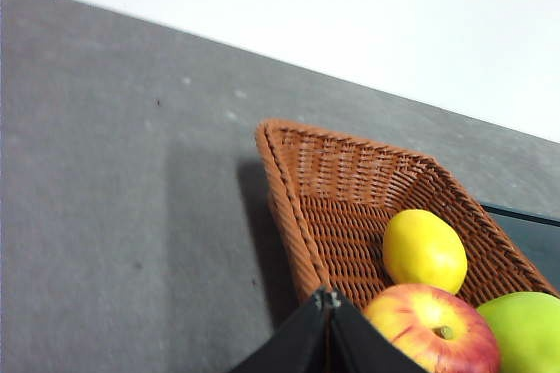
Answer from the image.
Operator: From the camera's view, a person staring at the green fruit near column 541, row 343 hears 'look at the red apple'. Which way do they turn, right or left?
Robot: left
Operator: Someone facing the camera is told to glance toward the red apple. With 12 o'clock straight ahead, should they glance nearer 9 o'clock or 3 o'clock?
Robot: 9 o'clock
